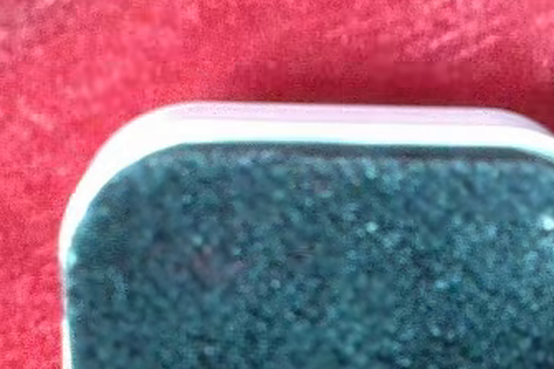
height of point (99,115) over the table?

It's 0.0 inches up.

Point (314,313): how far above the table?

It's 1.9 inches up.

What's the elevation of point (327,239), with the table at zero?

It's 1.9 inches up.

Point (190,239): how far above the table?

Its height is 1.9 inches.

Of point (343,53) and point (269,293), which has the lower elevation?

Point (343,53) is lower.

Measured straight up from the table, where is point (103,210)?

It's 1.9 inches up.

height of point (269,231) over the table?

Its height is 1.9 inches.

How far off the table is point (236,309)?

It's 1.9 inches up.

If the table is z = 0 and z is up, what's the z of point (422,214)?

Its height is 1.8 inches.

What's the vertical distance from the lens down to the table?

The camera is at 5.5 inches.

